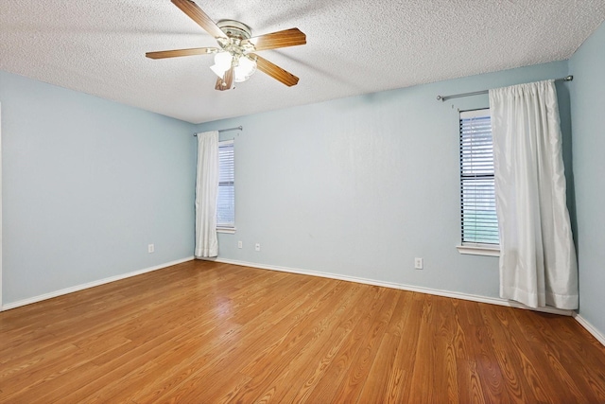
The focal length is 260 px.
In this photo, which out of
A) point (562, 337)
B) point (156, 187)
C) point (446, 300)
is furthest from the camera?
point (156, 187)

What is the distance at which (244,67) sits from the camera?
200 cm

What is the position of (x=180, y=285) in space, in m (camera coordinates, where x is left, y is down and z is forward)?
(1.59, 1.08, 3.34)

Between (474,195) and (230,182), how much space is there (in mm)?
3550

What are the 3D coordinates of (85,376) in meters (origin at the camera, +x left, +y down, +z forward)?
(1.39, 1.11, 1.65)

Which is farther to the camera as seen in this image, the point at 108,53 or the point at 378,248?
the point at 378,248

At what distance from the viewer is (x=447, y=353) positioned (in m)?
1.86

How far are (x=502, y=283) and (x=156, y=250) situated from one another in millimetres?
4565

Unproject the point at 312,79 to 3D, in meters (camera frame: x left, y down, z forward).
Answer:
(-0.11, -1.38, 2.89)

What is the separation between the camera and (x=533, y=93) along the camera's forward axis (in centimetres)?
245

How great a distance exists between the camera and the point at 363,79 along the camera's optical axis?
9.55 feet

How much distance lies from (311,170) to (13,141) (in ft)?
10.9

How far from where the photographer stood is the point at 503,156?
102 inches

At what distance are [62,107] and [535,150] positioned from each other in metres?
5.12

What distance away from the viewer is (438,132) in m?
2.95

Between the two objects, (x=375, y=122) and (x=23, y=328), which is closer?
(x=23, y=328)

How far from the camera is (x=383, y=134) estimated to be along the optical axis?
10.6ft

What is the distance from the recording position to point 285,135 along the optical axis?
3881 mm

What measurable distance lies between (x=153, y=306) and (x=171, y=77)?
245 centimetres

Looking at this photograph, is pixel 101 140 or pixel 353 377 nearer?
pixel 353 377

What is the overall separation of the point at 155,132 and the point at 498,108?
4532mm

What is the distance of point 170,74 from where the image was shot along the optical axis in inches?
107

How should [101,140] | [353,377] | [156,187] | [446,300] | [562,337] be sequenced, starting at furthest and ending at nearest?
1. [156,187]
2. [101,140]
3. [446,300]
4. [562,337]
5. [353,377]
